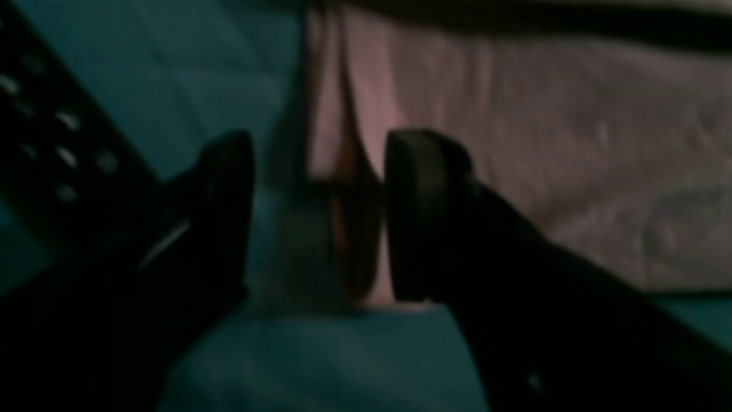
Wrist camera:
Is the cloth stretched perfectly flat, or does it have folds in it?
It has folds in it.

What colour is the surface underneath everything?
The surface is a dark teal or blue-green.

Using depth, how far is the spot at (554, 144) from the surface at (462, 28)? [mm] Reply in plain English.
Going straight from the spot at (554, 144) to the surface at (462, 28) covers 57 mm.

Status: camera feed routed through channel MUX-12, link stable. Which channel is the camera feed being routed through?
The camera feed is routed through channel MUX-12.

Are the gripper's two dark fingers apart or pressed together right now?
The gripper is open, with a gap between its two fingers.

